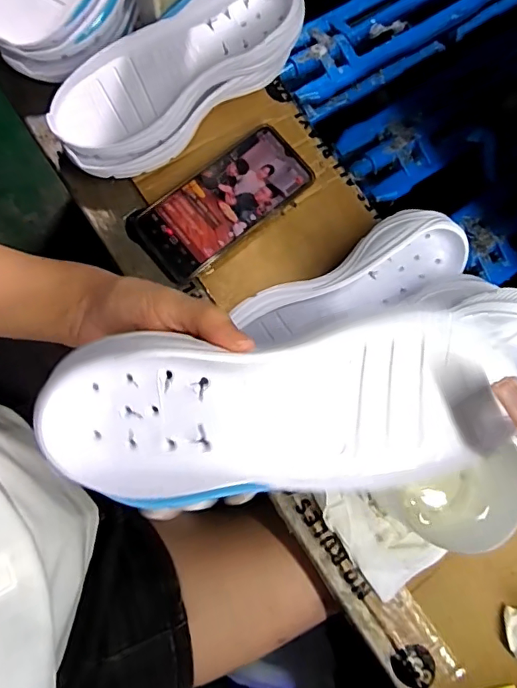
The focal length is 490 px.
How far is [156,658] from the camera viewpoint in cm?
46.6

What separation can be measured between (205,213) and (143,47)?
15.9 cm

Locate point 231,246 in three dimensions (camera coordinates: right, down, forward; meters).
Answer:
(-0.025, -0.091, 0.445)

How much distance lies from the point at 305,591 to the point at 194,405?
0.981ft

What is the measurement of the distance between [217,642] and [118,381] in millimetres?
331

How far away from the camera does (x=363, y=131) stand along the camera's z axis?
52.1 cm

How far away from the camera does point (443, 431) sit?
0.892 ft

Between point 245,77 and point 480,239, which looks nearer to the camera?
point 245,77

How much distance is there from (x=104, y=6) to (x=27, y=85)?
0.354ft

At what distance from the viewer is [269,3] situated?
0.40 meters

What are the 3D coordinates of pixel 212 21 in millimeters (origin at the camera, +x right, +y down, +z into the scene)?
(-41, -287, 408)

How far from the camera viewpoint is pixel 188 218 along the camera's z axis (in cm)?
44.0

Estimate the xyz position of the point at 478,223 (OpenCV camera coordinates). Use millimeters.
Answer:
(238, -132, 520)

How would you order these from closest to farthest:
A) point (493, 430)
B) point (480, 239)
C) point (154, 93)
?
1. point (493, 430)
2. point (154, 93)
3. point (480, 239)

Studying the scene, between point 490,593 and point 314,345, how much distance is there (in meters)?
0.34

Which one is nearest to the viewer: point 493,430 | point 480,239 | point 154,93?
point 493,430

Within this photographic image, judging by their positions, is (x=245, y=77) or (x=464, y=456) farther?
(x=245, y=77)

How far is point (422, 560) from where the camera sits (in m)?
0.43

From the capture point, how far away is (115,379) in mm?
256

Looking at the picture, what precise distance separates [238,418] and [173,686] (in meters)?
0.35

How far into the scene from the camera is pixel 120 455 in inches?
10.31

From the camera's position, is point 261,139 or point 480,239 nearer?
point 261,139

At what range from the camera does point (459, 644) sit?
439 mm
